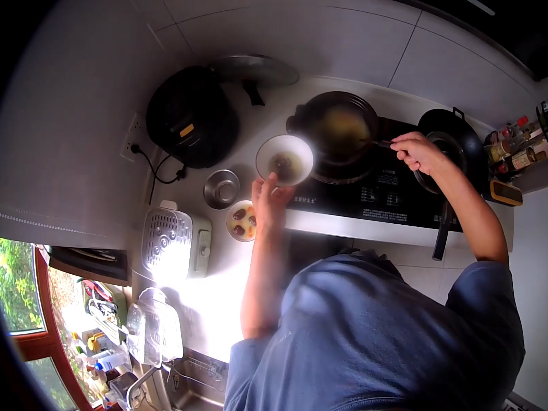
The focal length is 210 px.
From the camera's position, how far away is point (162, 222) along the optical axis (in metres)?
0.648

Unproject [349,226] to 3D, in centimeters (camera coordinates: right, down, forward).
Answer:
(23.4, 6.7, 62.9)

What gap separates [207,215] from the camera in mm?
720

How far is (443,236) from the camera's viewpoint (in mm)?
428

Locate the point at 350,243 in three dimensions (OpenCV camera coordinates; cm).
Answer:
(53.7, 27.3, 140.1)

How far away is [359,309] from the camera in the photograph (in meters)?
0.254

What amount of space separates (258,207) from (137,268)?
0.591 m

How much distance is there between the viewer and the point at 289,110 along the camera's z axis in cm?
76.7

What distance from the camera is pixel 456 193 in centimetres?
28.1

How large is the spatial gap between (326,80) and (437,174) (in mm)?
560

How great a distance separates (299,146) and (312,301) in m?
0.320

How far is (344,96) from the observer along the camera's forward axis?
0.520m

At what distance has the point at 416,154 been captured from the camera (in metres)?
0.339

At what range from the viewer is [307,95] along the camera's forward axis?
0.715m

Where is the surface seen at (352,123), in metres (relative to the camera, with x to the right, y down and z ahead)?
(0.218, -0.236, 0.539)

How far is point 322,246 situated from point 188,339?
3.101 ft

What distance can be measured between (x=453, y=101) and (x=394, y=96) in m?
0.343

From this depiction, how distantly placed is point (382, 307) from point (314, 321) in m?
0.100
